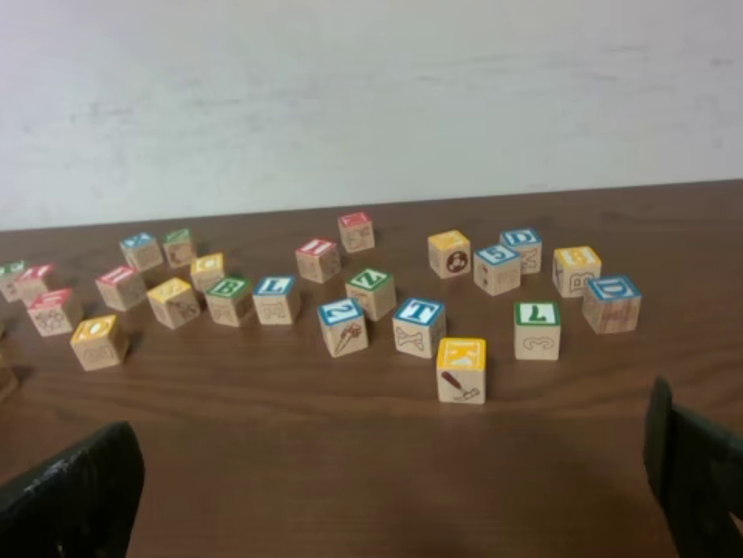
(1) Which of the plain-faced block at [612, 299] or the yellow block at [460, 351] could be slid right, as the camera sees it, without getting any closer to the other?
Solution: The plain-faced block.
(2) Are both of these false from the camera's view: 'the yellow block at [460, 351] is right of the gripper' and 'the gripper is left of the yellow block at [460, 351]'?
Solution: No.
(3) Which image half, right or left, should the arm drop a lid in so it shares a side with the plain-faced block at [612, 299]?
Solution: Right.
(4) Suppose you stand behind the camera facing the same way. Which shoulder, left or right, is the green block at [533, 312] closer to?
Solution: Right.
